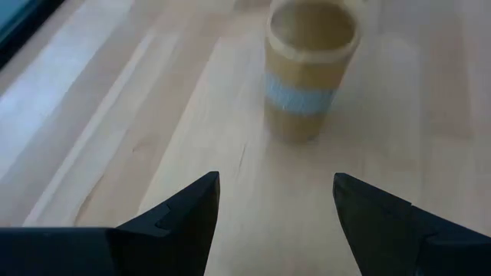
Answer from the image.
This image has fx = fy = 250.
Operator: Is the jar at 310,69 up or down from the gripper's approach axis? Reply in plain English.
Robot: In gripper coordinates, pointing straight at the jar at 310,69 requires the gripper to move up.
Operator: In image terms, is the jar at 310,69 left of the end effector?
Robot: no
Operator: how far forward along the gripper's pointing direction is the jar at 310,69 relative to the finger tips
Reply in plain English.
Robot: In the gripper's forward direction, the gap from the tips to the jar at 310,69 measures 0.071 m.
